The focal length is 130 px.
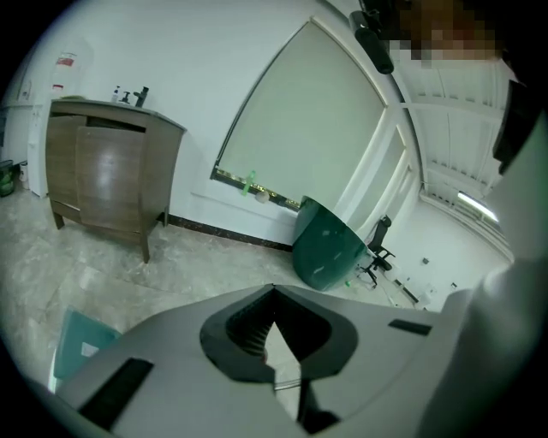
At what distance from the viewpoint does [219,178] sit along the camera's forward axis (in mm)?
1115

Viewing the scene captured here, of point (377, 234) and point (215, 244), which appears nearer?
point (215, 244)

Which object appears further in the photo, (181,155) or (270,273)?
(270,273)

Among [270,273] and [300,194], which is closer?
[270,273]

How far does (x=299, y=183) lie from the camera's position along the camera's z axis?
134.4 centimetres

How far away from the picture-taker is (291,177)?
1280 millimetres

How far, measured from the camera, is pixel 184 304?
512mm

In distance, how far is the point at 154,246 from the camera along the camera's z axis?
0.68m

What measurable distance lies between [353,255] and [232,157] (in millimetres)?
1224

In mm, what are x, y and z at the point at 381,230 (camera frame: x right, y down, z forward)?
(1948, 160, 1897)

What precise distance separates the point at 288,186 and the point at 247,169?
1.513 feet

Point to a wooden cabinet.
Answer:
[107, 172]

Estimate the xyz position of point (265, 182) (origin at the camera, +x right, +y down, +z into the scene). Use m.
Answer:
(-0.059, -0.379, 1.226)

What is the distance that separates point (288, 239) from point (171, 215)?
3.860 feet

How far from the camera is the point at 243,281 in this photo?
2.767 feet

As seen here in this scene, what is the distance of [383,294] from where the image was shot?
1632 mm

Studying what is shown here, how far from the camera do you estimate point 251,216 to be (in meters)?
1.17

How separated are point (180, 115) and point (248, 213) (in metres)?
0.93
